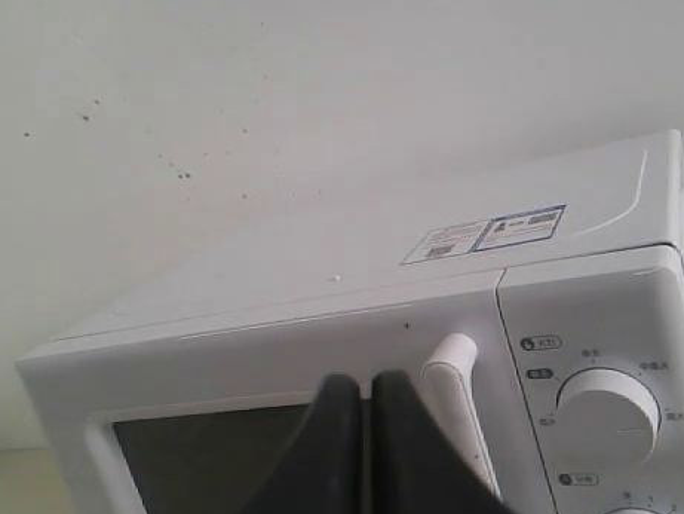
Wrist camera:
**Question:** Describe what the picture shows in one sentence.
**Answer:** A white microwave with a dark window, a door handle and a control knob stands against a speckled pale wall, with dark gripper fingers in front of it.

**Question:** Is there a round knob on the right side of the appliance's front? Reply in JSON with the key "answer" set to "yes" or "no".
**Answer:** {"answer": "yes"}

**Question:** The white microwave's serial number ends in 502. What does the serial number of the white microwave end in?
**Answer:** It ends in 502.

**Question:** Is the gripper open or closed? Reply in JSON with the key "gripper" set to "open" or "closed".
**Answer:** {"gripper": "closed"}

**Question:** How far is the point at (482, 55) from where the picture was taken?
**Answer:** approx. 63.0 centimetres

